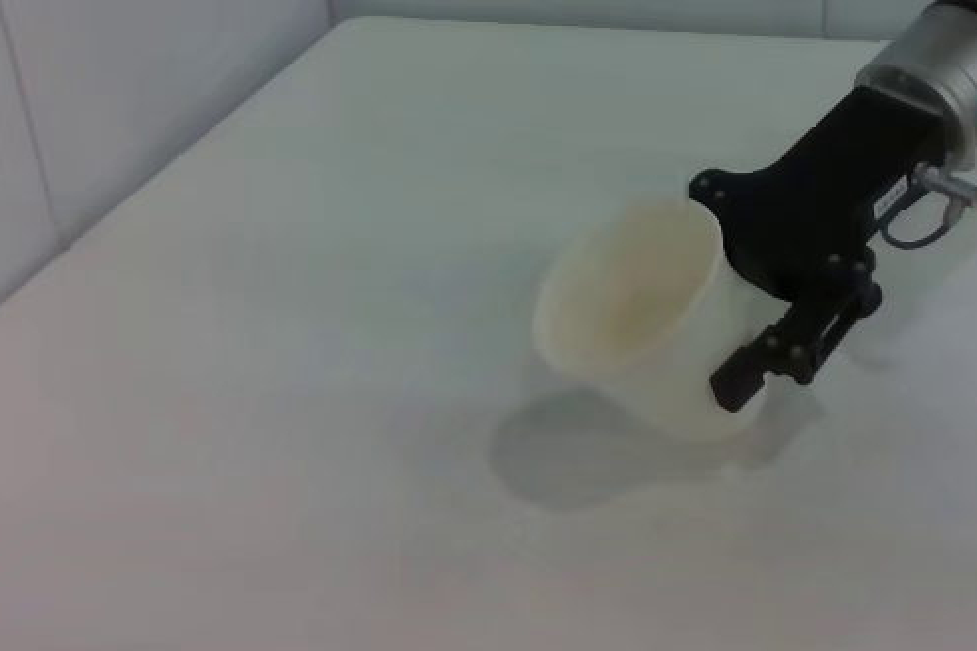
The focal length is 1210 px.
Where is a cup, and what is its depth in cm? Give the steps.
Location: (644, 308)
Opposite edges: (617, 406), (719, 226)
Apparent span = sqrt((719 - 617)**2 + (406 - 226)**2) = 207 px
Physical span ~ 7.6 cm
Distance from the camera = focal length * physical span / apparent span = 1210 * 7.6 / 207 = 44.4 cm
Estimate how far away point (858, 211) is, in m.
0.43
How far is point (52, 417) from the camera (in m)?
0.50
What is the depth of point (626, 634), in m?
0.40
